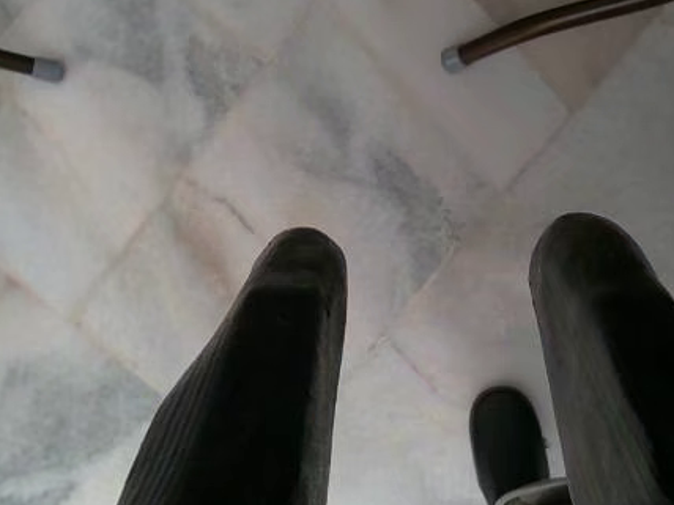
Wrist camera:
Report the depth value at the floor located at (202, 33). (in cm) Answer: The camera is 70.9cm from the floor located at (202, 33).
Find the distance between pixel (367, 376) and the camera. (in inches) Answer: Estimated at 26.2in.
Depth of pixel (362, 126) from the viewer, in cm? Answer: Depth: 67.5cm.
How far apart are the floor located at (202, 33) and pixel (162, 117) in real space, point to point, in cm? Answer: It's about 10.2cm.
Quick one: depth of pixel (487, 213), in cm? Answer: Estimated at 64.8cm.
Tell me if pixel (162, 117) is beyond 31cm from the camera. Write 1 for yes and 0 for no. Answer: 1
